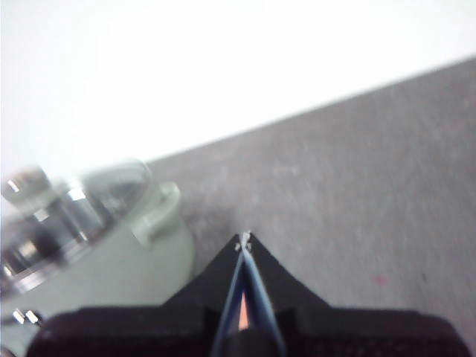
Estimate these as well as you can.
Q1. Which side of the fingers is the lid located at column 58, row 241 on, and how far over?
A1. 232 millimetres to the left.

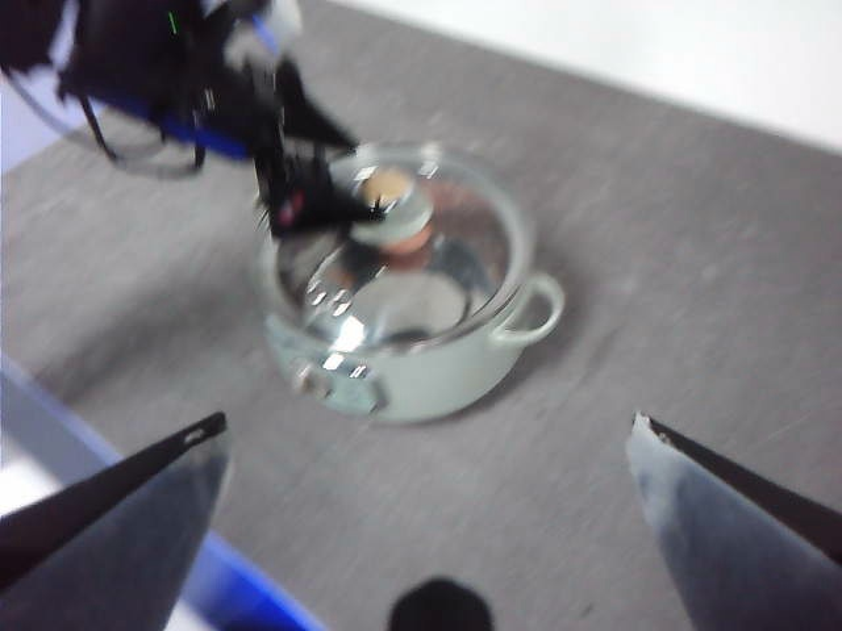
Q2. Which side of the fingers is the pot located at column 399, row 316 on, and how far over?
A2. 30 millimetres to the left.

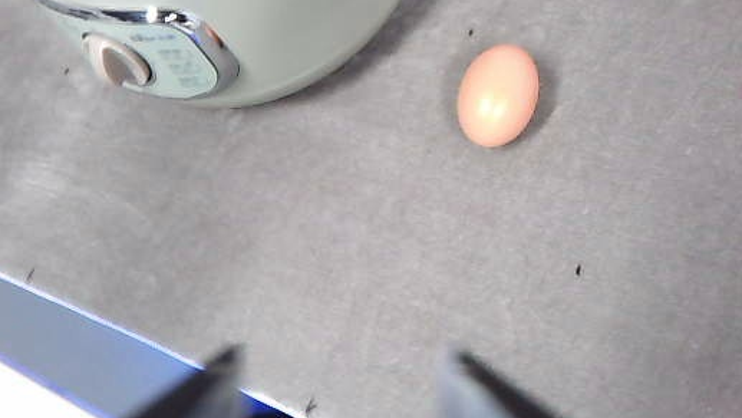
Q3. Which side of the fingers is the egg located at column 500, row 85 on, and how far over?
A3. 85 millimetres to the right.

